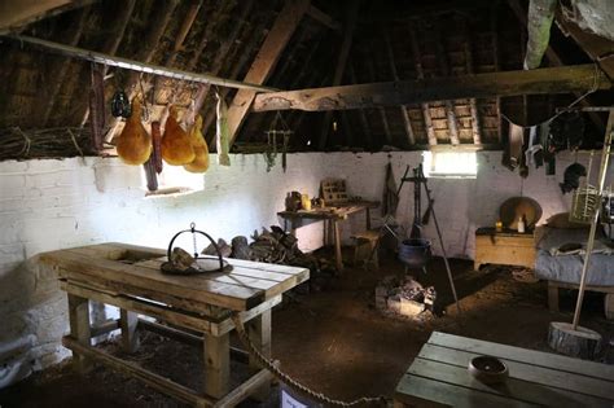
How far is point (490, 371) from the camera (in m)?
1.99
